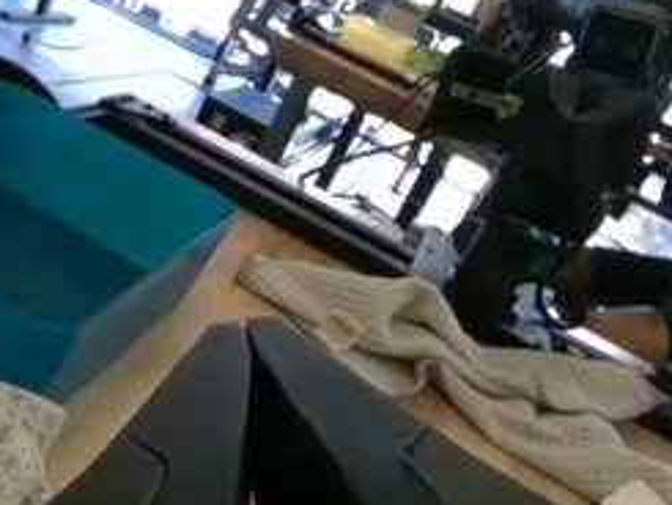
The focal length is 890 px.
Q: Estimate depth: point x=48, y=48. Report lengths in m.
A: around 3.844 m
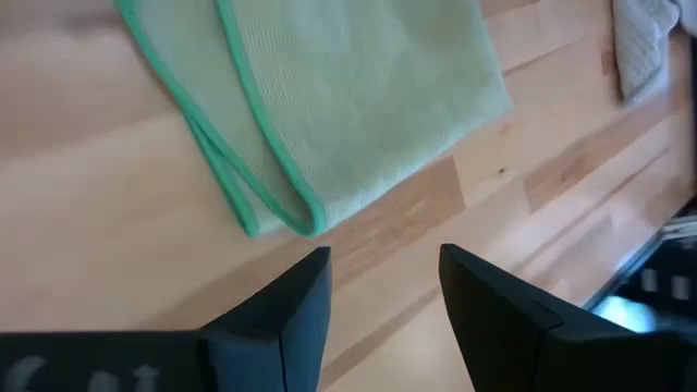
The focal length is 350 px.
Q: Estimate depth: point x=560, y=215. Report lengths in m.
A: around 0.349 m
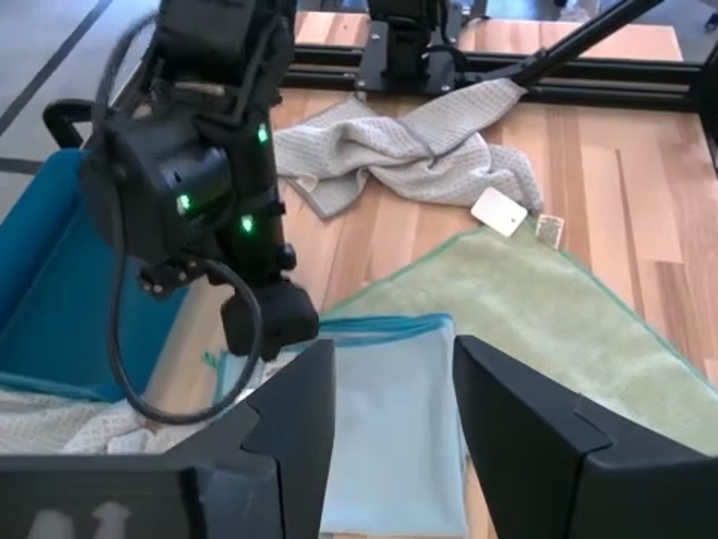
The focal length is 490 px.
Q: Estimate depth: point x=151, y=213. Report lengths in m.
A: around 0.253 m
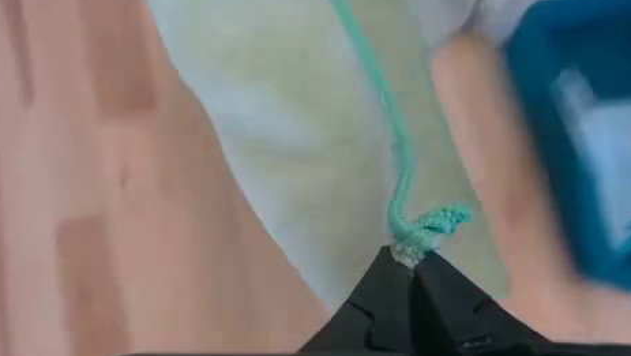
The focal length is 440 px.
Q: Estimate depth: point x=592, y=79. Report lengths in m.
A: around 0.422 m
